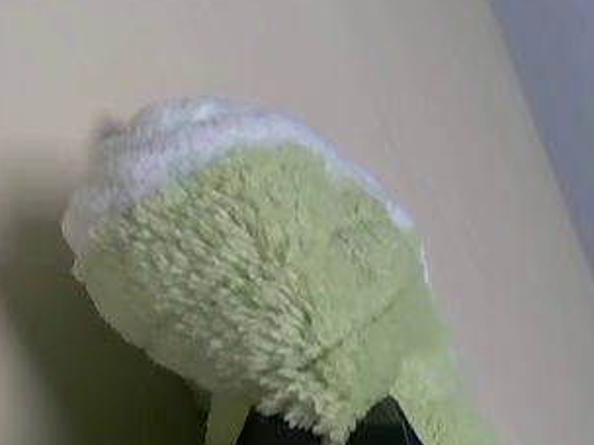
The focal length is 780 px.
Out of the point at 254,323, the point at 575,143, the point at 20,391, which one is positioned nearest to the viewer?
the point at 254,323

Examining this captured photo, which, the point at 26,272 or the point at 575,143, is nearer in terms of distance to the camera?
the point at 26,272

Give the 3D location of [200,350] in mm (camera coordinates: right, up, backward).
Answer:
(-13, -17, -101)

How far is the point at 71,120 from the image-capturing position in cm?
19.0

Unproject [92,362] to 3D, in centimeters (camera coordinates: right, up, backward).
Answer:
(-4.4, -3.0, -16.2)

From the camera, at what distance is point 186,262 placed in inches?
3.99

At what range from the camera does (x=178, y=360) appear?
0.105 meters

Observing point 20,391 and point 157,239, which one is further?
point 20,391

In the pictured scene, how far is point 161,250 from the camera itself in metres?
0.102

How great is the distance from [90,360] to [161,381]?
0.023 metres

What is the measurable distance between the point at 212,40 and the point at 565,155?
73.6 centimetres

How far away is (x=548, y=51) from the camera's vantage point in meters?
0.941

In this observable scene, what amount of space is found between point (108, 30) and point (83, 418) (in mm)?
117

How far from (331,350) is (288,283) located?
0.010 meters

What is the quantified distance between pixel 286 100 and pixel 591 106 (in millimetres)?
697

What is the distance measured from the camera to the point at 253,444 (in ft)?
0.297

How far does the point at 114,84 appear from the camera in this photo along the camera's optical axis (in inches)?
8.40

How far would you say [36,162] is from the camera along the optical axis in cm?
17.2

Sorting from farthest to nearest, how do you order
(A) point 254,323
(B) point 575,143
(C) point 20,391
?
(B) point 575,143 → (C) point 20,391 → (A) point 254,323

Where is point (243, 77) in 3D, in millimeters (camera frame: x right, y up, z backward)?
(-20, 53, -292)

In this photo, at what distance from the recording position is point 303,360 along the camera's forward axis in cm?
9.7
